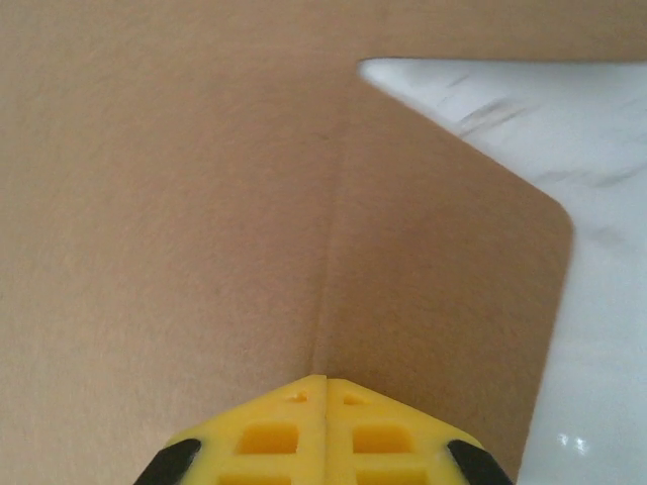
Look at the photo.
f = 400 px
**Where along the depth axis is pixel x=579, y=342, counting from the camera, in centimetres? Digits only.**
8.1

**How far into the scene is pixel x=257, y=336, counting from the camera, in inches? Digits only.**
3.9

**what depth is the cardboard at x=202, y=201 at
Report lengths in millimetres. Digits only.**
98

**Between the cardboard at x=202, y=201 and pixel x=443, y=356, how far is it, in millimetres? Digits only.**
67

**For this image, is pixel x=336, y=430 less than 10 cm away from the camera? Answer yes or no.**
yes

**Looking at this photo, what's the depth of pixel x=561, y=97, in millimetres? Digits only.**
77

